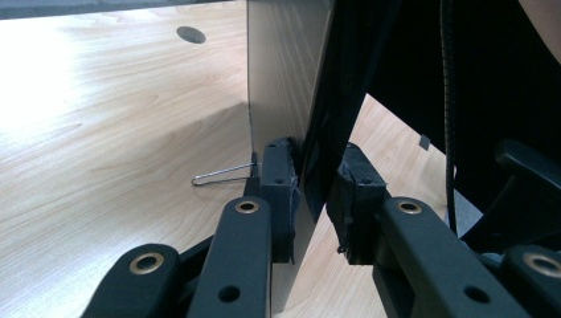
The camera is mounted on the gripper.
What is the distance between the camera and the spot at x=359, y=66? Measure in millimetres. 69 millimetres
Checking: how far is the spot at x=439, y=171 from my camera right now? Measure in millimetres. 535 millimetres
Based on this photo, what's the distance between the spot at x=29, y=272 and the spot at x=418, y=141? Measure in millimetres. 600 millimetres
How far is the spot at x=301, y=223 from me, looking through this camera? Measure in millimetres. 112 millimetres
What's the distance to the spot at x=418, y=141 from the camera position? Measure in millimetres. 574 millimetres
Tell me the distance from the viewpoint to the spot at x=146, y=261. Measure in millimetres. 61 millimetres
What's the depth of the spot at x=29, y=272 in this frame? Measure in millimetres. 212 millimetres
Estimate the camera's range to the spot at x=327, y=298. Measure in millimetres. 293 millimetres
